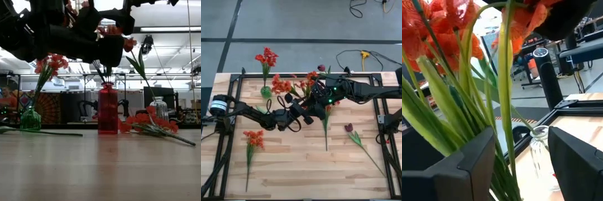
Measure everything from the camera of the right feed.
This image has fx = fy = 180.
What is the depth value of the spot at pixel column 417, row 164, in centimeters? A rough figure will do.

approx. 232 cm

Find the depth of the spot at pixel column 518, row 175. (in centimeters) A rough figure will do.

approx. 39 cm

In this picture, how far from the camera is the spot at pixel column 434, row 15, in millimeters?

approx. 99 mm

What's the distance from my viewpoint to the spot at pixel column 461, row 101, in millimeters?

approx. 109 mm

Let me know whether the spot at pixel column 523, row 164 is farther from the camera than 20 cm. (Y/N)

Y

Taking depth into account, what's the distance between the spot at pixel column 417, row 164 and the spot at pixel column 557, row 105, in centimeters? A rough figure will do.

approx. 229 cm

